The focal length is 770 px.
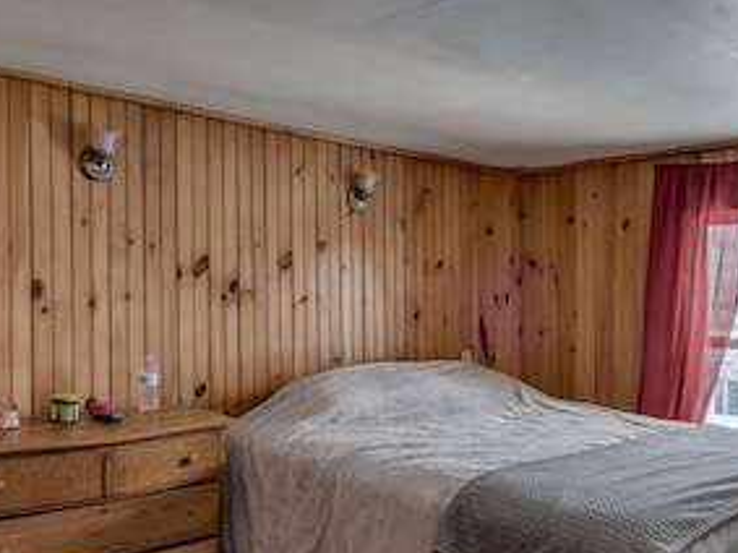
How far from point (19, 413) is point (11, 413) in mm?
203

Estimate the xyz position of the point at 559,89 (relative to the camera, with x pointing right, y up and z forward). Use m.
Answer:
(0.74, 0.72, 2.89)

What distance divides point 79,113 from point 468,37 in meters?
1.66

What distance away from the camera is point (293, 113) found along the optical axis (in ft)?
11.5

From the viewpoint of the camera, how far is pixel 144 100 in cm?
340

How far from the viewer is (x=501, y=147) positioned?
13.2 feet

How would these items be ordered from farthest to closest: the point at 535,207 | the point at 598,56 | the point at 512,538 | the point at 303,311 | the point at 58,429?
the point at 535,207 → the point at 303,311 → the point at 58,429 → the point at 598,56 → the point at 512,538

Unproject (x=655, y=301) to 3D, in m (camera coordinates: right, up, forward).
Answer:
(1.52, -0.13, 3.85)

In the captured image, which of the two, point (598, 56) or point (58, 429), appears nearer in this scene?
point (598, 56)

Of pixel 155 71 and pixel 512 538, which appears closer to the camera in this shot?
pixel 512 538

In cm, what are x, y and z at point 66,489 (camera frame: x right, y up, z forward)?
(-93, -68, 266)

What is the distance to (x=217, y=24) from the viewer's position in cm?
245

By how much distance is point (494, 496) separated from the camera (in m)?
2.13

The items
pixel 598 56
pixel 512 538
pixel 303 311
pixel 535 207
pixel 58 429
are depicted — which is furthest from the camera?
pixel 535 207

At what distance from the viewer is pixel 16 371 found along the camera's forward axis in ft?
10.2

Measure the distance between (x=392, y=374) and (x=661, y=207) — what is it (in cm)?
166

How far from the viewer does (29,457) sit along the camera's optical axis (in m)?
2.61

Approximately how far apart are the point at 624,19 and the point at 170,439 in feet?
6.74

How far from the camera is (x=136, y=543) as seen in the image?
2.77 metres

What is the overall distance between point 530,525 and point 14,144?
2.33m

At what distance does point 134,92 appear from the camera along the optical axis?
10.9 ft

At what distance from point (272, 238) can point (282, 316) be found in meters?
0.37
